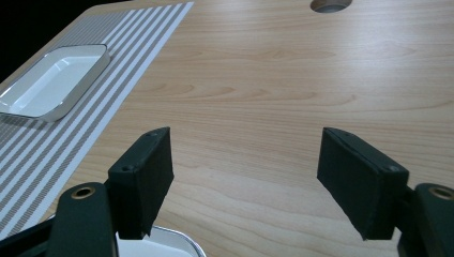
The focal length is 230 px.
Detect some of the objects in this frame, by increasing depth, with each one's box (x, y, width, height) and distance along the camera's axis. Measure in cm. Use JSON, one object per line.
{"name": "striped placemat", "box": [0, 2, 193, 237], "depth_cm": 28.0}
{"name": "white enamel tray", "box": [0, 45, 110, 77], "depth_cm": 38.4}

